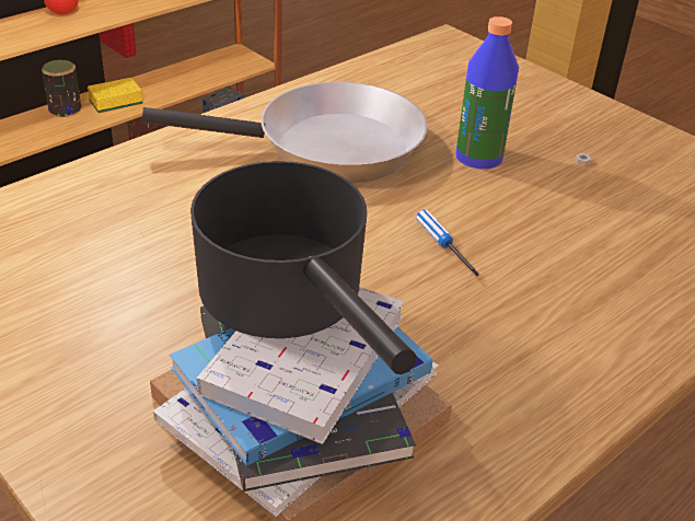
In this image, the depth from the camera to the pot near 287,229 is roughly ninety-nine centimetres.
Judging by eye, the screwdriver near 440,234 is one hundred fifteen centimetres from the camera.
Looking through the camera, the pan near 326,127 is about one hundred thirty-eight centimetres away.
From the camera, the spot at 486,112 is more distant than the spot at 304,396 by forty-four centimetres.
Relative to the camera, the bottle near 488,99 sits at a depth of one hundred twenty-four centimetres.
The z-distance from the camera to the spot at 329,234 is ninety-seven centimetres.
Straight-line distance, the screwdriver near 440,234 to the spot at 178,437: forty-five centimetres.
